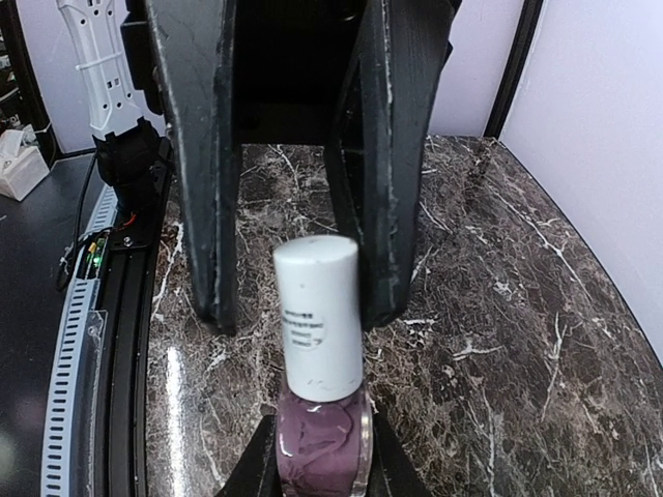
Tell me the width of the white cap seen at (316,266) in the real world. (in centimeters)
1.4 cm
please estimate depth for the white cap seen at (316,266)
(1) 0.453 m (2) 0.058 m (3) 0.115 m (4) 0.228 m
2
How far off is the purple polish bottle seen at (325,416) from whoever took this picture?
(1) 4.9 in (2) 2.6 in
2
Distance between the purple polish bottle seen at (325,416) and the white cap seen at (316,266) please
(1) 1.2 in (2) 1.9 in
1
